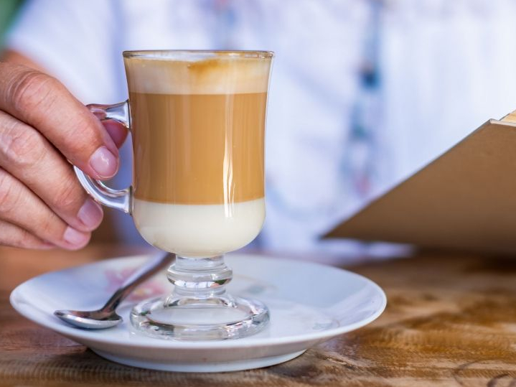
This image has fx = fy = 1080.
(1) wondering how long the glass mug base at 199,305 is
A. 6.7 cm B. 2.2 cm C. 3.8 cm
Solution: A
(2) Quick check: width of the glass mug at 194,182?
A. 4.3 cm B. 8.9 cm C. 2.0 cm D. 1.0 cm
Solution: B
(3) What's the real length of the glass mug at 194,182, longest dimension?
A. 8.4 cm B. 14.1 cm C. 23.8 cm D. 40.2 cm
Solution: B
